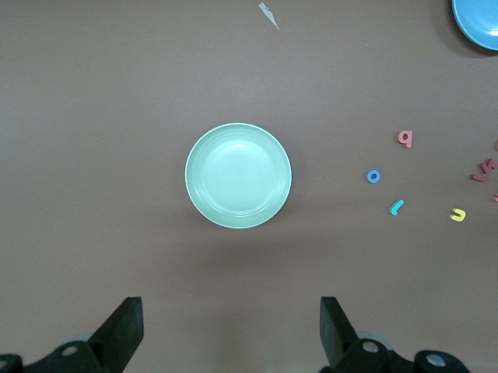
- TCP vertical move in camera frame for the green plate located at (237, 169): up
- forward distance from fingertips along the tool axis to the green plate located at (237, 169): 42 centimetres
